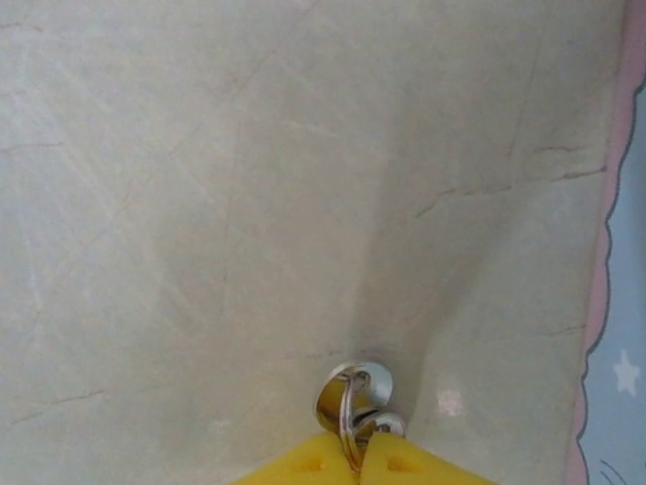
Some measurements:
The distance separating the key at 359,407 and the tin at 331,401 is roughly 0.2 inches.
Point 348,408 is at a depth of 3.5 inches.
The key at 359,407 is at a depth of 3.6 inches.
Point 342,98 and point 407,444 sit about 2.1 inches from each other.
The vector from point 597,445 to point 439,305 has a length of 1.4 inches.
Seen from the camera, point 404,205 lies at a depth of 3.3 inches.
